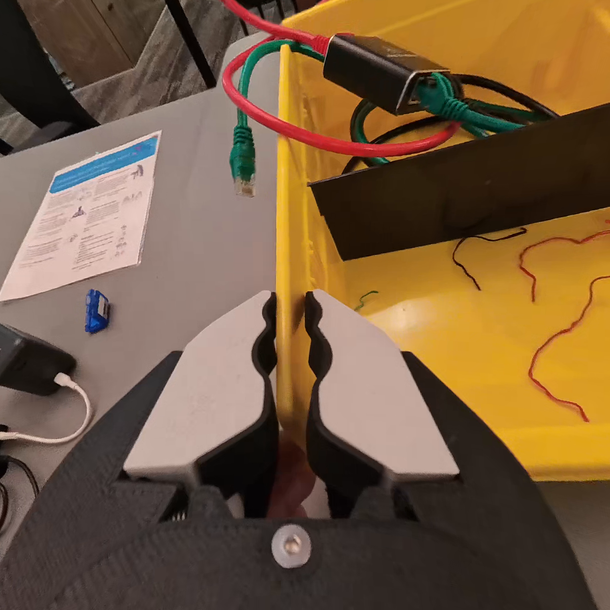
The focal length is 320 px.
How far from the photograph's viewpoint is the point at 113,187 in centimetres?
48.9

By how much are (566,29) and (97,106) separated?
311.5 cm

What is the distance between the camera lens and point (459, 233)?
0.745ft

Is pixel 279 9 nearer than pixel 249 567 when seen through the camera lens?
No

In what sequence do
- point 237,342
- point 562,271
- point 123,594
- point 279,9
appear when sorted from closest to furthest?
point 123,594, point 237,342, point 562,271, point 279,9

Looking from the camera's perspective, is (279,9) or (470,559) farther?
(279,9)

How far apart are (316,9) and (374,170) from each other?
145 mm

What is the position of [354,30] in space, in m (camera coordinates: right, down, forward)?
(0.034, -0.197, 0.246)

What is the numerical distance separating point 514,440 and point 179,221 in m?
0.40

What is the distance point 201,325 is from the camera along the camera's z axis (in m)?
0.31

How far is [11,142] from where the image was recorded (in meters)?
2.63

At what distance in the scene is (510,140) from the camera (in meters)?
0.17

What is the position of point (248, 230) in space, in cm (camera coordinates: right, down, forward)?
(-5.5, -6.8, 30.3)

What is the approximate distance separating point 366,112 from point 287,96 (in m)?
0.07

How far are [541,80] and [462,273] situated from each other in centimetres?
18.1

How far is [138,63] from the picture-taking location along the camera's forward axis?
2.63 m

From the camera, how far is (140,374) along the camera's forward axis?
0.987ft

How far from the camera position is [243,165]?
18.9 cm

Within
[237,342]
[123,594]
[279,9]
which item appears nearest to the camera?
[123,594]

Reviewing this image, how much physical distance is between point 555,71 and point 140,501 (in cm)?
36.7

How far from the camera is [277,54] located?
0.45 meters

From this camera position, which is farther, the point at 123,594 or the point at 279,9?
the point at 279,9

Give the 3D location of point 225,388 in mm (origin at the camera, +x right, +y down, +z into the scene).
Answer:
(-21, 21, 79)
